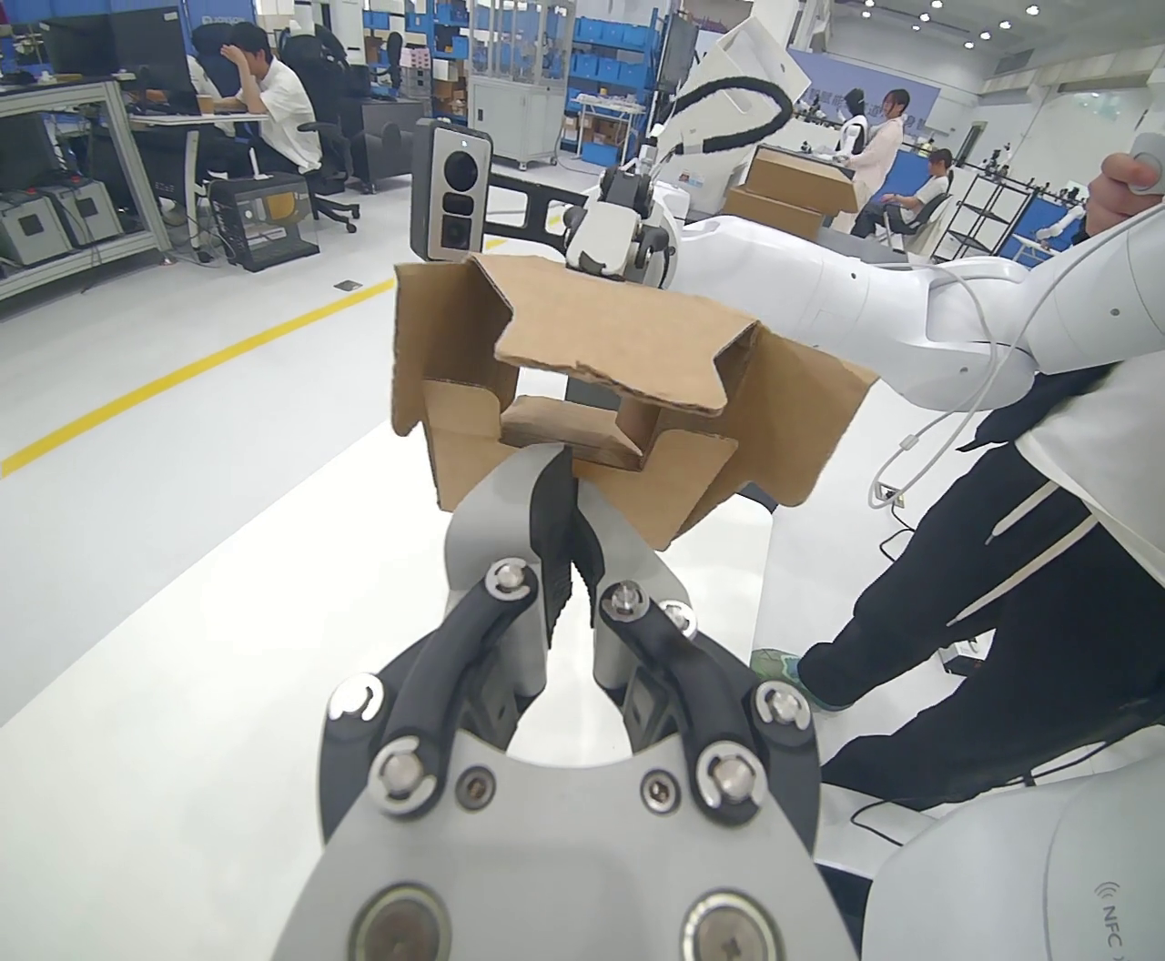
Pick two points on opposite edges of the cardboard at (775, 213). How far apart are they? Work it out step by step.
True size ≈ 21.5 cm
Edges: (725, 198), (820, 227)
Size in the image = sqrt((820 - 725)^2 + (227 - 198)^2) = 99 px
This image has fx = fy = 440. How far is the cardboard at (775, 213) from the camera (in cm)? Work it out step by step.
Distance = focal length * true size / size in the image = 440 * 21.5 / 99 = 95.6 cm
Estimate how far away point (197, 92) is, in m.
1.96
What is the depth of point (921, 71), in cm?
490.1
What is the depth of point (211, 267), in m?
2.36
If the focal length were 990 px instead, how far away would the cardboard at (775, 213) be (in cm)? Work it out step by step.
Distance = focal length * true size / size in the image = 990 * 21.5 / 99 = 215.0 cm
